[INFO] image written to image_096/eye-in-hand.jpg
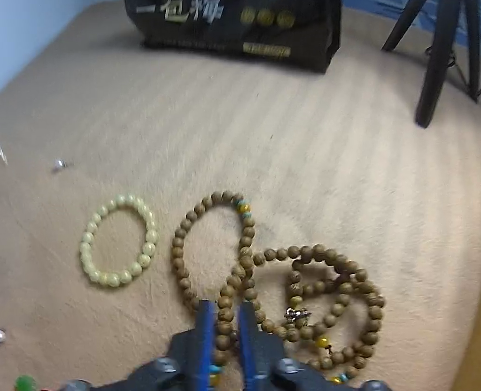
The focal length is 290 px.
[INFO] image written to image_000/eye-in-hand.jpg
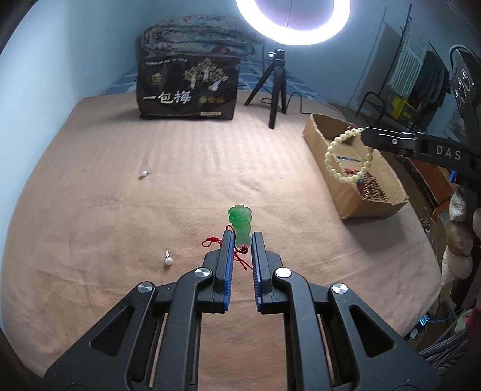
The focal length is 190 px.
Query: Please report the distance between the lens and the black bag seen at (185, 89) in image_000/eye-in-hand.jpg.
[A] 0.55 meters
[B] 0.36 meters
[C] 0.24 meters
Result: B
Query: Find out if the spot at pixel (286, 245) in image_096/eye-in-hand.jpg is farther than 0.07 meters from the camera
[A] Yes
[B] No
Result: A
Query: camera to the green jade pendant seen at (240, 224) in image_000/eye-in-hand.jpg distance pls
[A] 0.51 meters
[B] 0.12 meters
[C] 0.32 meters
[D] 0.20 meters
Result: B
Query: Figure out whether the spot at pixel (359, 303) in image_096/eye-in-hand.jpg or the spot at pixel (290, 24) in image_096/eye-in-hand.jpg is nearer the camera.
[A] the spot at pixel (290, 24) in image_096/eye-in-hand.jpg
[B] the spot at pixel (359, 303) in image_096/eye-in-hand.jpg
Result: B
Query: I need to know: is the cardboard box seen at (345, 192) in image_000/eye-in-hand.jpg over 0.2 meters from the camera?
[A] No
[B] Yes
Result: B
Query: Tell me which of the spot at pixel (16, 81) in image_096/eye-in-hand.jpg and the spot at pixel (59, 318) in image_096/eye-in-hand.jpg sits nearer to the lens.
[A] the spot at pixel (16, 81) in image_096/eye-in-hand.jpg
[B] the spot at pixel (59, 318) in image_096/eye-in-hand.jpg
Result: B
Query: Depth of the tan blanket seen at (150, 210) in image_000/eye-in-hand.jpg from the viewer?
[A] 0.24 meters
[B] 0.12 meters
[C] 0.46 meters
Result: A
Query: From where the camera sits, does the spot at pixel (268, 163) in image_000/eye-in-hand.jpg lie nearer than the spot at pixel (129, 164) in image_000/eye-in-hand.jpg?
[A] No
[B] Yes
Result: A
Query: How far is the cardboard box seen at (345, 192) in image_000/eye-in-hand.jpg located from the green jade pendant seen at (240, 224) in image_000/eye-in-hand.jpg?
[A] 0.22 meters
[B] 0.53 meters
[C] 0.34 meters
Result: A
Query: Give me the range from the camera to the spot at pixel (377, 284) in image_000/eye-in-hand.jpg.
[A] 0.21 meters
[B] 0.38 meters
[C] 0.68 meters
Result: A
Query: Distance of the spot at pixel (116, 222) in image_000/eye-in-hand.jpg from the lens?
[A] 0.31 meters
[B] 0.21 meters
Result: B
